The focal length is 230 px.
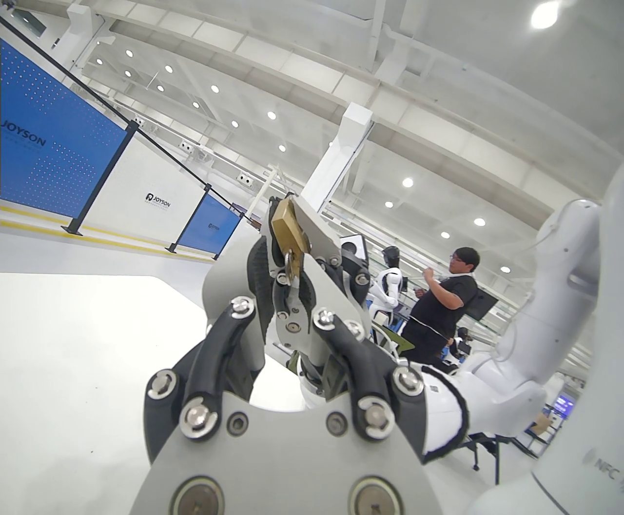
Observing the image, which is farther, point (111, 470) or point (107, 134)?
point (107, 134)

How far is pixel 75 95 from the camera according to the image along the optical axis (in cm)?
153.7

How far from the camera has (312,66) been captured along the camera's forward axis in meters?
3.729

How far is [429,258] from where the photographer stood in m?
6.014

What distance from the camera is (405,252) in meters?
6.042

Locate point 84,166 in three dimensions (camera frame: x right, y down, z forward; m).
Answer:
(-1.782, -0.794, 1.855)

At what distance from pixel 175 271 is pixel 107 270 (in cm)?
95.4

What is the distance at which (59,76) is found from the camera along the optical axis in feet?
4.635

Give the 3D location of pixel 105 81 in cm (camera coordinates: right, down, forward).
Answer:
(-518.1, -486.0, 582.5)

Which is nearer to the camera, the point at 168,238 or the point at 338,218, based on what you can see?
the point at 168,238

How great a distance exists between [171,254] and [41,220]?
5.126ft

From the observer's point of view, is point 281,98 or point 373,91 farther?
point 281,98

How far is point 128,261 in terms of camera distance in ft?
7.325

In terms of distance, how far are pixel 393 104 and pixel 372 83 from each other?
51.6cm

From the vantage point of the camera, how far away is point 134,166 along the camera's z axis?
2264 mm

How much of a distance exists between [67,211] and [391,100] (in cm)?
428.8

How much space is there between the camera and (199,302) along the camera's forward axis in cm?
246.1
